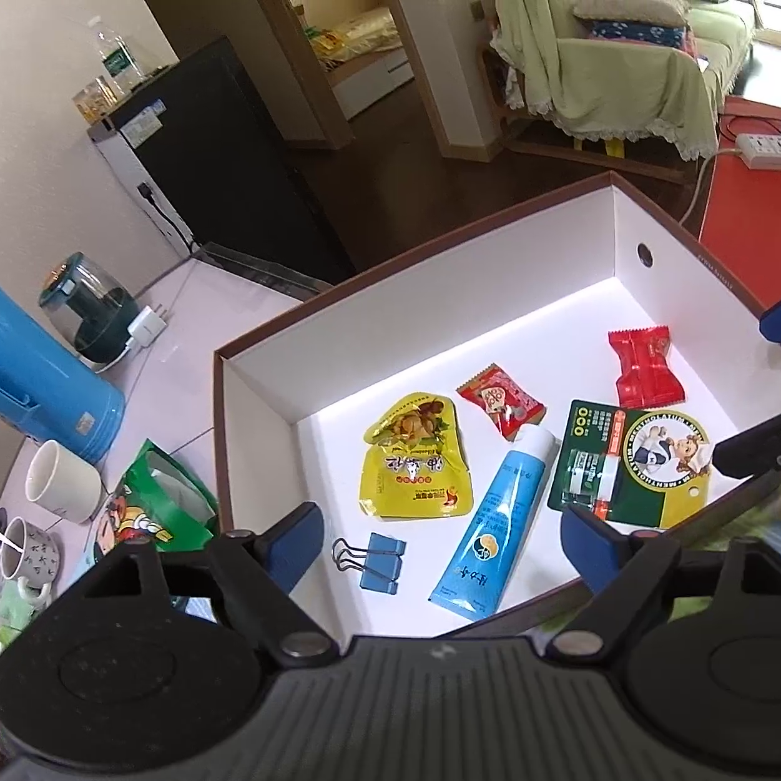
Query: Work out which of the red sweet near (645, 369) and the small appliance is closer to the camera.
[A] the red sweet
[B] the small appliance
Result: A
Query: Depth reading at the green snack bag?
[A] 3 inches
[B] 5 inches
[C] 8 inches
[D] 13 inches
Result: D
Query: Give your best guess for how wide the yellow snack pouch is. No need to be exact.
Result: 3 inches
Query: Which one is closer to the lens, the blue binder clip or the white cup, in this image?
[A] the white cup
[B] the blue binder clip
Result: B
